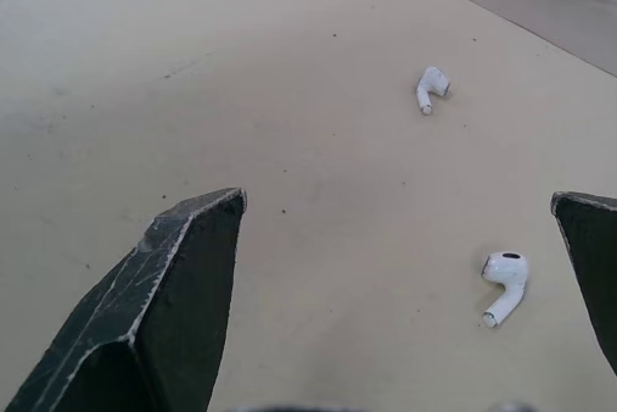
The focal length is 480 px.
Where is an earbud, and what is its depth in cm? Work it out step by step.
Location: (505, 268)
Edge pixels: (505, 252), (505, 317)
Size in the image = 317 − 252 = 65 px
Real size ≈ 2.2 cm
Distance = focal length × real size ÷ size in the image = 480 × 2.2 ÷ 65 = 16.2 cm
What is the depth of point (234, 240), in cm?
9.5
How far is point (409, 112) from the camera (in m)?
0.226
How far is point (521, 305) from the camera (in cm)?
16.0
